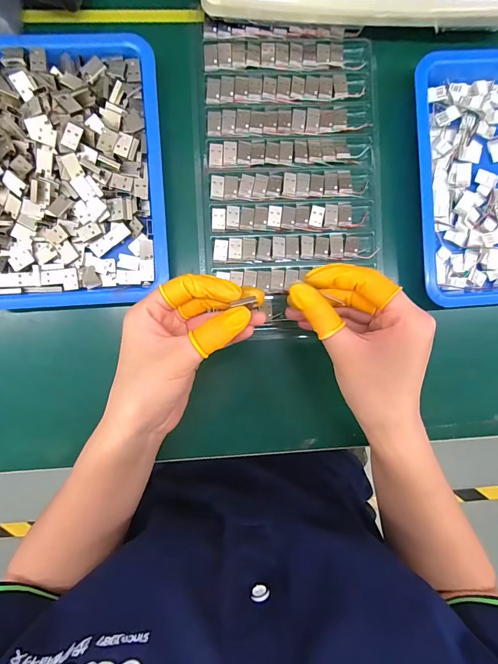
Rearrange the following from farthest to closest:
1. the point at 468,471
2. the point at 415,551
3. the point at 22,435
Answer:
the point at 468,471 → the point at 22,435 → the point at 415,551

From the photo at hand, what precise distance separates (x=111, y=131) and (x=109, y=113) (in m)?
0.01

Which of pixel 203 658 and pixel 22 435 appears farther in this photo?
pixel 22 435

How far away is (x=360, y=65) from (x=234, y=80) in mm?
113

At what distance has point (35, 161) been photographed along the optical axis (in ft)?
0.92

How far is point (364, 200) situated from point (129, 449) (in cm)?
28.2

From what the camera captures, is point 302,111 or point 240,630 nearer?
point 240,630

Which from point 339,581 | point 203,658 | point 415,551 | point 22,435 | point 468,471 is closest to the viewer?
point 203,658

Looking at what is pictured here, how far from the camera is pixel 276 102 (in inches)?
12.18

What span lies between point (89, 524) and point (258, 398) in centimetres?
16.5

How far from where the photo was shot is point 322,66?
31.0 centimetres

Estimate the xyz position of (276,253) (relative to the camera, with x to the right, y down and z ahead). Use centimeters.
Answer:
(2.5, -6.9, 31.2)

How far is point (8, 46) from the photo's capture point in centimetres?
28.3

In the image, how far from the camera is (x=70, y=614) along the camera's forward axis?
212mm

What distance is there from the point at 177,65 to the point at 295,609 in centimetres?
41.7

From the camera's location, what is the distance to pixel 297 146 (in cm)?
31.2

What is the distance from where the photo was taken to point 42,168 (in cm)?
28.1

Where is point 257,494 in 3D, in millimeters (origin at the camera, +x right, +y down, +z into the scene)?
(7, 143, 310)

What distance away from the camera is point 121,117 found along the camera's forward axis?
0.28 metres

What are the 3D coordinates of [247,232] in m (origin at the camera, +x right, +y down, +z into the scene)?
(-0.001, -0.088, 0.311)

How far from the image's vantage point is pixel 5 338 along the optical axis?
0.31 meters

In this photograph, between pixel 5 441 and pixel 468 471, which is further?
pixel 468 471

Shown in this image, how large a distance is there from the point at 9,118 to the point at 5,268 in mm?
116
